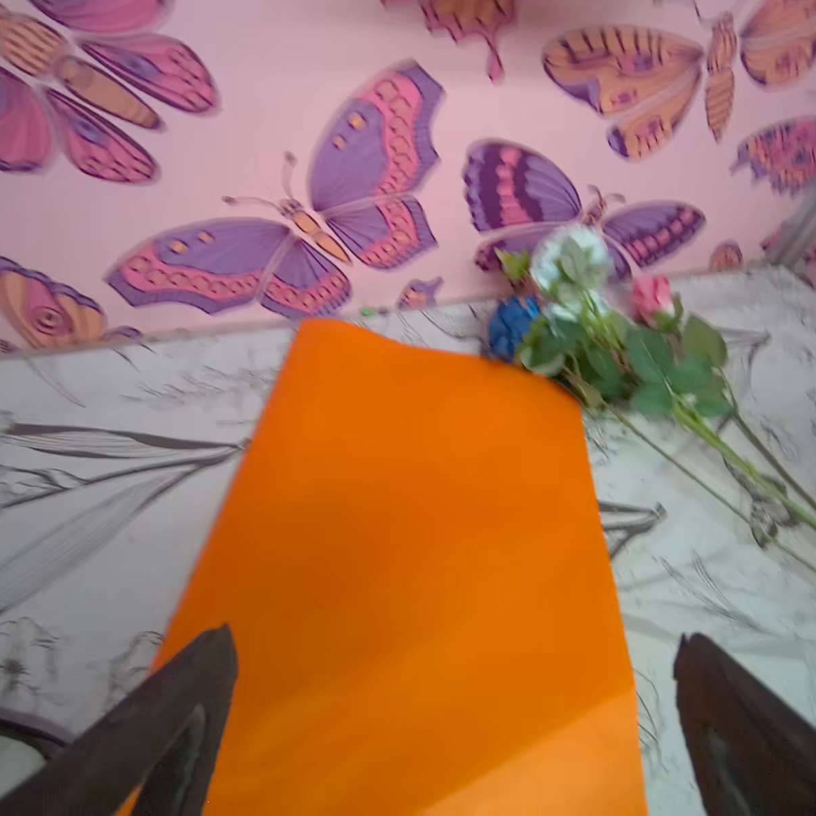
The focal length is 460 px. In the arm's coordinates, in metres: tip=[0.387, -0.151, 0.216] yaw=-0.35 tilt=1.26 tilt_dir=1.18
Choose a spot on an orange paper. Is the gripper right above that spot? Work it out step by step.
Orange paper: at (406, 579)
Going straight down, the gripper lands at: (397, 804)
Error right in the picture ≈ -0.003 m
Error up in the picture ≈ 0.111 m
Picture right, in the arm's axes = (cos(yaw), sin(yaw)) = (cos(-0.35), sin(-0.35)) = (0.939, -0.343)
Picture up, in the arm's axes = (-sin(yaw), cos(yaw)) = (0.343, 0.939)
Move = error right × picture right + error up × picture up = -0.003 × (0.939, -0.343) + 0.111 × (0.343, 0.939) = (0.035, 0.105) m
Goal = tip + move = (0.387, -0.151) + (0.035, 0.105) = (0.422, -0.046) m
Length of the move = √(0.035² + 0.105²) = 0.111 m
Lined up (within 0.02 m)? 0.111 ≥ 0.02, so no
